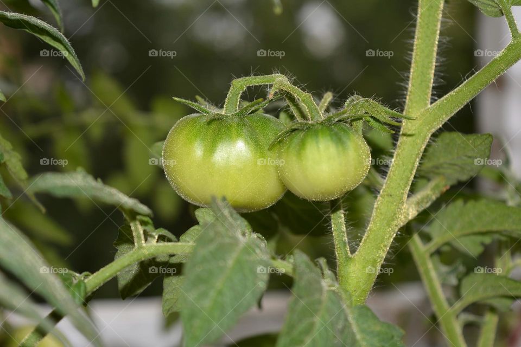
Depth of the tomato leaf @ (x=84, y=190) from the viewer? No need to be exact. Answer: 28 cm
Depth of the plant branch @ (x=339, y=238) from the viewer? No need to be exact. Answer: 33 cm
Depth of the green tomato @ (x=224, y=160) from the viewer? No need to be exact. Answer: 32 cm
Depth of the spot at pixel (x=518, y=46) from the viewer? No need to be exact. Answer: 32 cm
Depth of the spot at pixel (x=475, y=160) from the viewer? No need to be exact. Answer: 39 cm
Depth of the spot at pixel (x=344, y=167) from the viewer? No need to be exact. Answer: 31 cm
